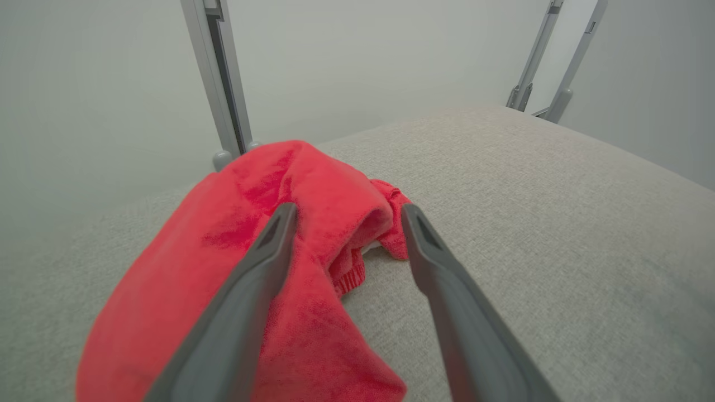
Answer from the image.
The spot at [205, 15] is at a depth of 41.7cm.
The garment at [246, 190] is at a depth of 11.5cm.
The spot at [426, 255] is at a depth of 7.8cm.
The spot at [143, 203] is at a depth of 25.2cm.
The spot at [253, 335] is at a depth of 6.6cm.
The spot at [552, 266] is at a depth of 19.6cm.
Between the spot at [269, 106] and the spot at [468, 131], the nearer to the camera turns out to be the spot at [468, 131].
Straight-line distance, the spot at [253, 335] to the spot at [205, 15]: 51.4cm.
